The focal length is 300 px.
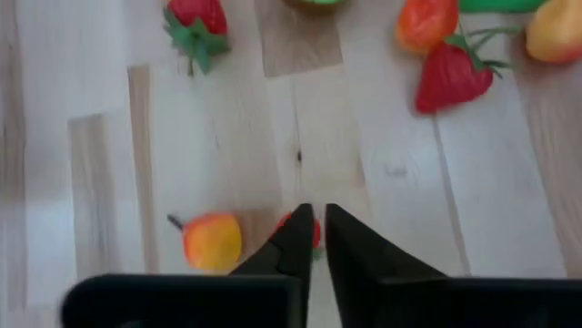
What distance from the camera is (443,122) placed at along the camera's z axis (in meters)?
0.159

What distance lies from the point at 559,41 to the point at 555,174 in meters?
0.064

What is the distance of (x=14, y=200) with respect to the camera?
186 mm

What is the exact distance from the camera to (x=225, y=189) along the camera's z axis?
170 millimetres

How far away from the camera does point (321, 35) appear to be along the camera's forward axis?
0.566ft

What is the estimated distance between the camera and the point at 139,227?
17.4cm

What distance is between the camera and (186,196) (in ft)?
0.565

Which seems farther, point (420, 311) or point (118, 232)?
point (118, 232)

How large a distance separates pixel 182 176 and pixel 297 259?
0.128m

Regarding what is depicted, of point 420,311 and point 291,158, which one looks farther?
point 291,158

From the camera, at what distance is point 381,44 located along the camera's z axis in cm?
16.7

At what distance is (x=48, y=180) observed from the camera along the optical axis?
0.184 metres

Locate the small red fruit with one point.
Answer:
[316, 233]

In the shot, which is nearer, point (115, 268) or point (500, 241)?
point (500, 241)

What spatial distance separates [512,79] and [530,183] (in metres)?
0.056

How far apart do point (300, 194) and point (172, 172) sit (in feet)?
0.254

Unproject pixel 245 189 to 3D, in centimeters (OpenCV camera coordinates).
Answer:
(-2.6, 1.4, 16.8)

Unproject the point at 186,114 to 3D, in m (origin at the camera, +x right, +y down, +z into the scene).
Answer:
(-0.063, -0.030, 0.178)
